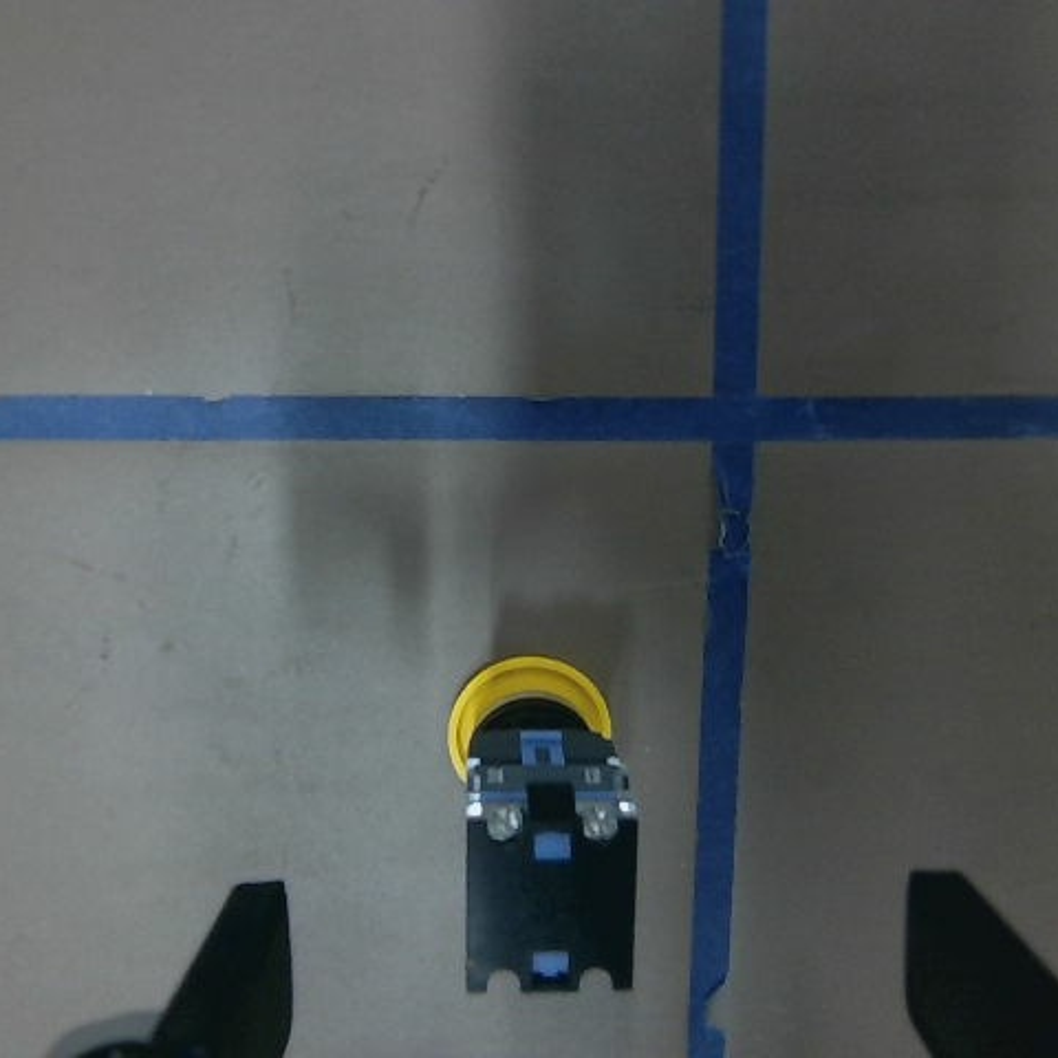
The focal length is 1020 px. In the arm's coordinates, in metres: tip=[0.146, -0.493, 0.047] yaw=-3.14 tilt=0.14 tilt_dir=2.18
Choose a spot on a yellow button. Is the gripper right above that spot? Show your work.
Yellow button: at (552, 849)
Where the gripper would land: (590, 899)
Error right in the image ≈ -0.006 m
Error up in the image ≈ 0.010 m
Image right, in the arm's axes = (cos(yaw), sin(yaw)) = (cos(-3.14), sin(-3.14)) = (-1.000, -0.002)
Image up, in the arm's axes = (-sin(yaw), cos(yaw)) = (0.002, -1.000)
Move = error right · image right + error up · image up = -0.006 · (-1.000, -0.002) + 0.010 · (0.002, -1.000) = (0.006, -0.010) m
Target = tip + move = (0.146, -0.493) + (0.006, -0.010) = (0.152, -0.503) m
Length of the move = √(0.006² + (-0.010)²) = 0.012 m
Lined up (within 0.02 m)? 0.012 < 0.02, so yes
